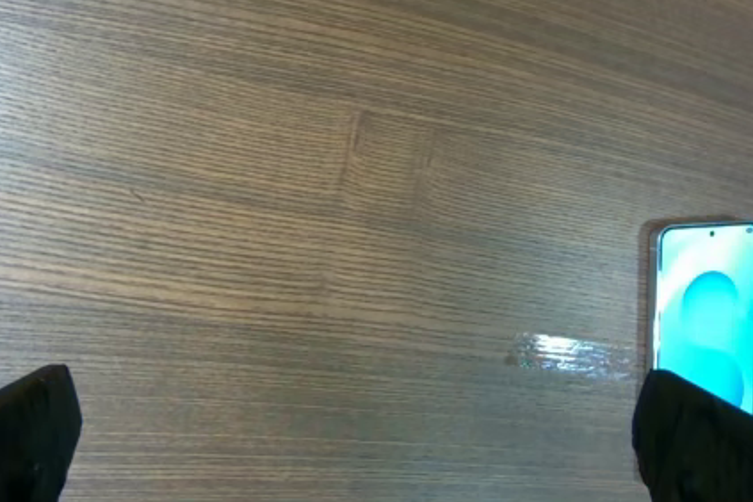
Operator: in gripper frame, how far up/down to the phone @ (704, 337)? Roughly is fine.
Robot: Down by 13 centimetres
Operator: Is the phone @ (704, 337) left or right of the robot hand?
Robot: Right
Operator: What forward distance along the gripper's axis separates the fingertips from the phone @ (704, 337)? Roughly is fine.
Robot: 17 centimetres
